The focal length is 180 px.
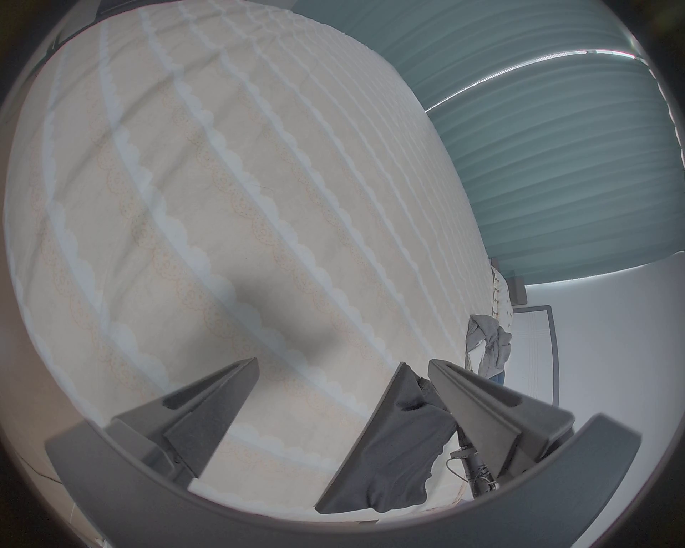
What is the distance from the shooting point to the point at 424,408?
24.5 cm

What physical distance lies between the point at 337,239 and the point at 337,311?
0.260 ft

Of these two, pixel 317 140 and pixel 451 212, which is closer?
pixel 317 140

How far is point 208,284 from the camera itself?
118mm

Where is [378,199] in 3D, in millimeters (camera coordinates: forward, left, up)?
(271, -58, 114)

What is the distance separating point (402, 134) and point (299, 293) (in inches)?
19.62

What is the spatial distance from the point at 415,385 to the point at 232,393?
0.866ft

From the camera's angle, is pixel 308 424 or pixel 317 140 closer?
pixel 308 424

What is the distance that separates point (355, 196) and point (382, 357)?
0.22 meters

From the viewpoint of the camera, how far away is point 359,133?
270 mm

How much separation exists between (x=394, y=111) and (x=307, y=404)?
676mm

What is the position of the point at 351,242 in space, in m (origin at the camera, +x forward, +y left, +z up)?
(0.220, -0.013, 0.038)

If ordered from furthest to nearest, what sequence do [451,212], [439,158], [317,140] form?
[439,158]
[451,212]
[317,140]

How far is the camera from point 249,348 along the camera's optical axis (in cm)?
13.0

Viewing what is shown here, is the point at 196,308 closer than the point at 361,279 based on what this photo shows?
Yes

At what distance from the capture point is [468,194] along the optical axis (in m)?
1.19

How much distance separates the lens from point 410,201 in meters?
0.34

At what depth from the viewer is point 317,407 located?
0.517 ft

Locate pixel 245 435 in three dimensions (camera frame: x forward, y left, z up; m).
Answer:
(0.110, 0.077, -0.131)

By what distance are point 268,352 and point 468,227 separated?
37.44 inches

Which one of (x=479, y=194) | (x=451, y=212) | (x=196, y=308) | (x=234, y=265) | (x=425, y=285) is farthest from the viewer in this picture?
(x=479, y=194)

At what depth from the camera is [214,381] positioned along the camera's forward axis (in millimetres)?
61

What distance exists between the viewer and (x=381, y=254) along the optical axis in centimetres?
25.4
